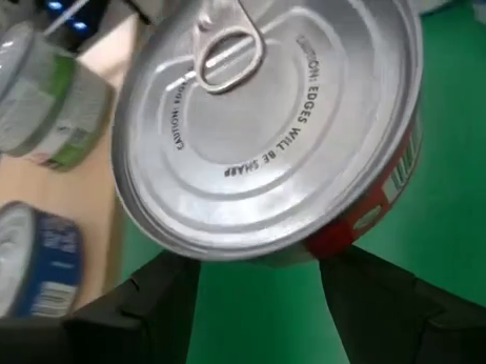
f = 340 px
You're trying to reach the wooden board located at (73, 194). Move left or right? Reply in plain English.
To line up with the wooden board located at (73, 194), the gripper must shift left.
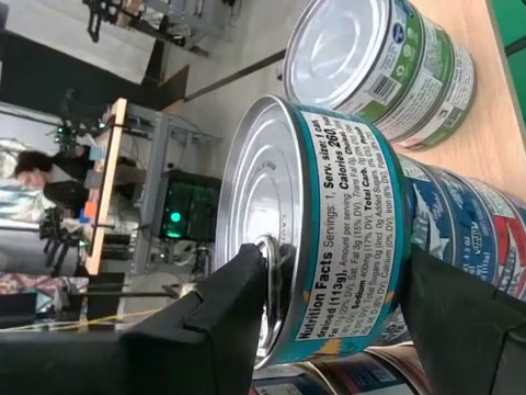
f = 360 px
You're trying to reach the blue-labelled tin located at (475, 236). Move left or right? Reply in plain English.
To line up with the blue-labelled tin located at (475, 236), the gripper must shift right.
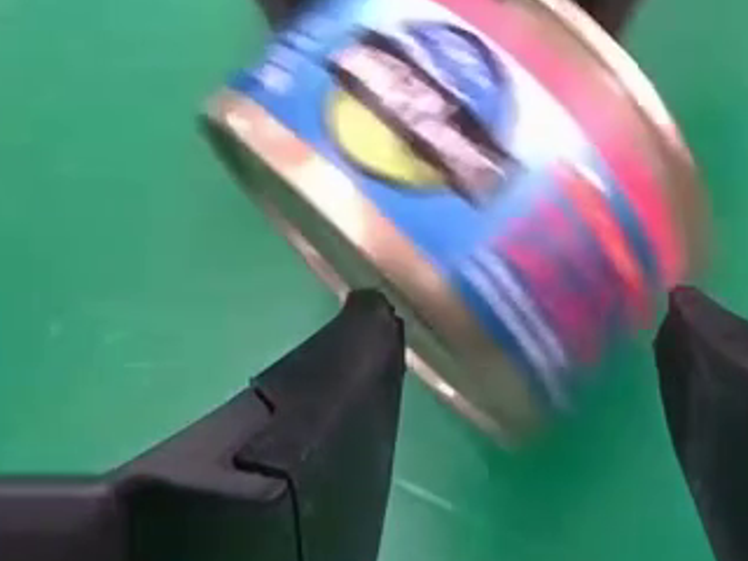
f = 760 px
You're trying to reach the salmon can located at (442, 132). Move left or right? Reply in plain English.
To line up with the salmon can located at (442, 132), the gripper must shift left.
